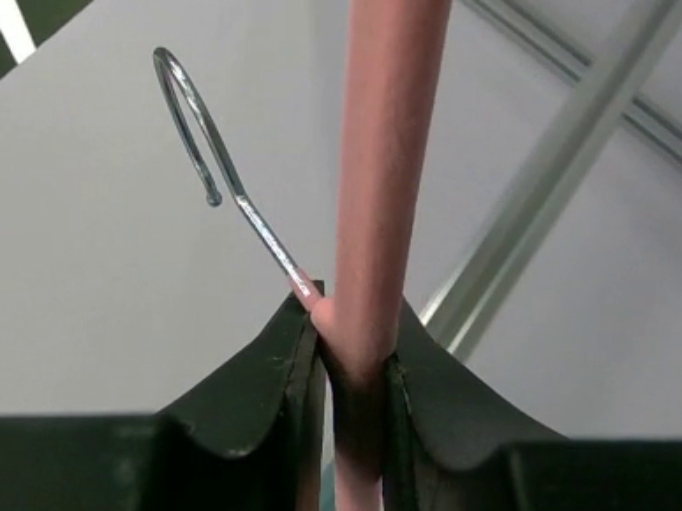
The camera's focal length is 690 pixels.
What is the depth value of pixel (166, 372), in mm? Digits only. 633
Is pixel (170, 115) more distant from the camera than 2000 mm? no
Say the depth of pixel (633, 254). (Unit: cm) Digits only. 76.0
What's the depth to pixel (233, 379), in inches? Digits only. 3.7
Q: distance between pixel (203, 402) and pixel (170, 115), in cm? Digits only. 65.0
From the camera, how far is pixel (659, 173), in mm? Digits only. 795
